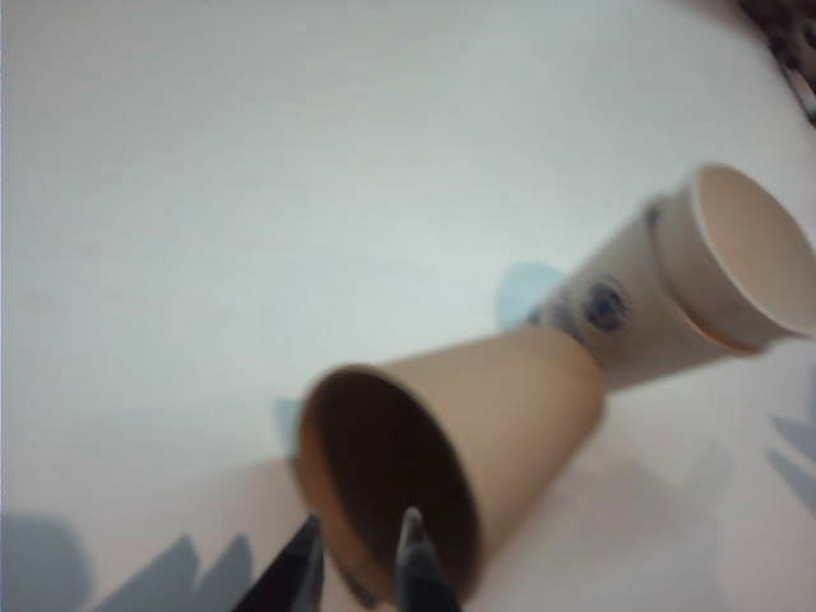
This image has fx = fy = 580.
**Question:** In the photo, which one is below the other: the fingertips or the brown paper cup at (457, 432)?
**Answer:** The fingertips.

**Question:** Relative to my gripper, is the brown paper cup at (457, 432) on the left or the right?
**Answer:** Right.

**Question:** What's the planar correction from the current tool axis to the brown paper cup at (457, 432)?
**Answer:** 0.7 in right, then 0.9 in down.

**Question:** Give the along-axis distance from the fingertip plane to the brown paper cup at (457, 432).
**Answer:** About 2.0 in.

